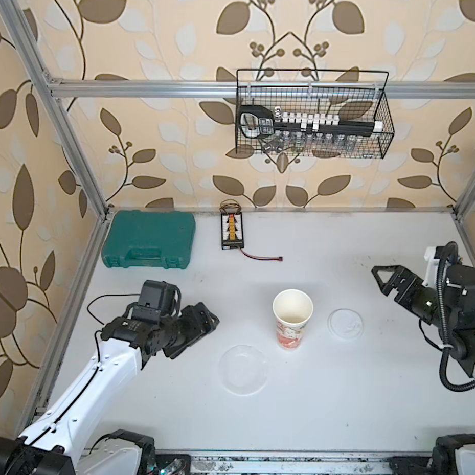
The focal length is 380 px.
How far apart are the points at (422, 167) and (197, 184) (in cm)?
69.6
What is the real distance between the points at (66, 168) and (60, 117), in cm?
15.7
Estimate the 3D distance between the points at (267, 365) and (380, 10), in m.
0.841
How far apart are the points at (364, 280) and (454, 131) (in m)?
0.487
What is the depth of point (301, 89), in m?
0.923
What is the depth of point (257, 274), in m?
1.090
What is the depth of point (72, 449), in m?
0.431
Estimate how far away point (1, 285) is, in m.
0.801
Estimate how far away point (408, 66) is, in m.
0.914
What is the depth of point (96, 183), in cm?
120.1
